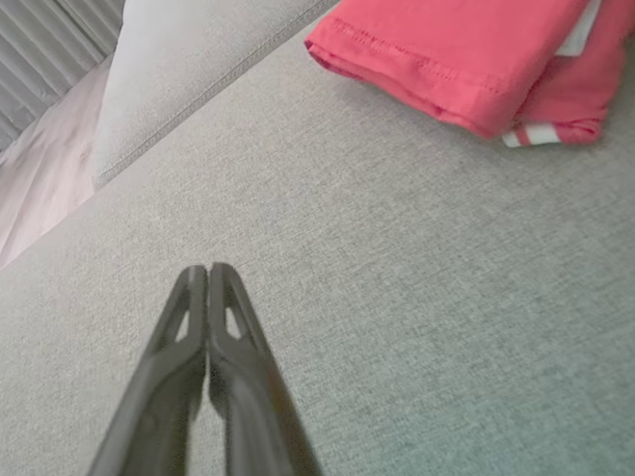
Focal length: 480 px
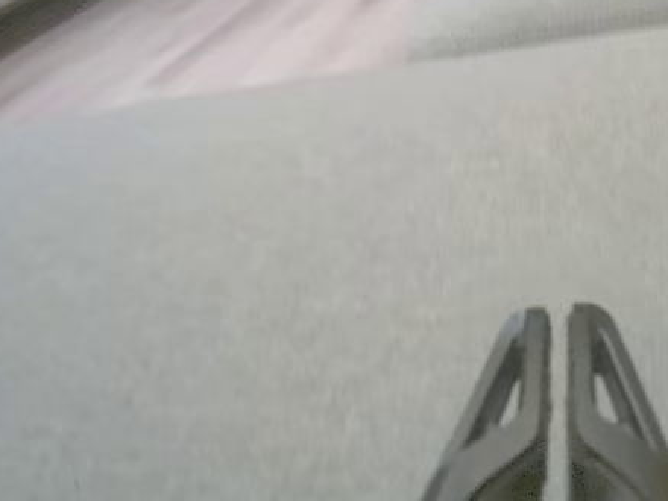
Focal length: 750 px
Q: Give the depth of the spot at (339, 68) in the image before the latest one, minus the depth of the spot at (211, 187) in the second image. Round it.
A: -12 cm
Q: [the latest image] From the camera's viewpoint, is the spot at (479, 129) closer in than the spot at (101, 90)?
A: yes
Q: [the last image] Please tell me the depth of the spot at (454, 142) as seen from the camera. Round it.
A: 34 cm
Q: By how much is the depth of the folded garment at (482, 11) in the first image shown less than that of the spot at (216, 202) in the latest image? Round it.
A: 16 cm
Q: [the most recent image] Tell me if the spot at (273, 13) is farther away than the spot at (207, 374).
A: yes
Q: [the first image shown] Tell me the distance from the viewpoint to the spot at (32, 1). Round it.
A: 299 cm
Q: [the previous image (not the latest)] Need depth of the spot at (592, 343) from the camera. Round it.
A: 15 cm
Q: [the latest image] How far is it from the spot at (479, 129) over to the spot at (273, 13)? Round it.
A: 201 cm
